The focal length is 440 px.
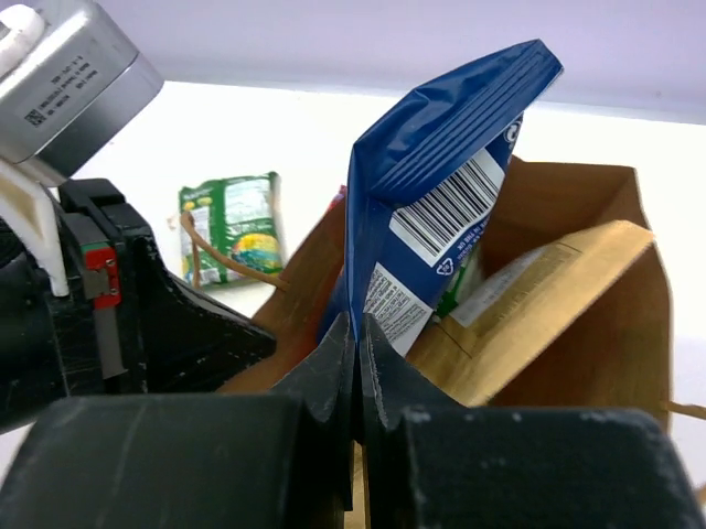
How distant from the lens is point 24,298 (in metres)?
0.132

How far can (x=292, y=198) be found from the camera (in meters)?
0.565

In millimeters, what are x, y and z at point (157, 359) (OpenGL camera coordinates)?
(-85, -37, -179)

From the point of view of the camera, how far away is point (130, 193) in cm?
61.2

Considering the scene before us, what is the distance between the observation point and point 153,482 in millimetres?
30

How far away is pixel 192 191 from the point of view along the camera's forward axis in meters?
0.575

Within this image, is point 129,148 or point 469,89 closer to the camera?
point 469,89

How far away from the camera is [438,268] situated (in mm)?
150

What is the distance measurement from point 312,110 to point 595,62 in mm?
361

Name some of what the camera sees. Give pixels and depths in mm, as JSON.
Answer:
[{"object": "dark blue crisp packet", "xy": [441, 153], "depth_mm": 127}, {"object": "green packet", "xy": [237, 226], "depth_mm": 532}]

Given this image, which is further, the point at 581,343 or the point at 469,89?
the point at 581,343

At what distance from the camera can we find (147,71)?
0.116m

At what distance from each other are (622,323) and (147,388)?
0.230 meters

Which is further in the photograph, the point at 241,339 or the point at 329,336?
the point at 241,339

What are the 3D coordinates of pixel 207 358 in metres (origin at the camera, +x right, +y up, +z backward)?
(-0.072, -0.041, -0.202)

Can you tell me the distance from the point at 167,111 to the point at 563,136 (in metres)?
0.564

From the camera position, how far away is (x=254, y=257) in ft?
1.705

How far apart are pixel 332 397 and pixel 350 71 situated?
0.614 meters
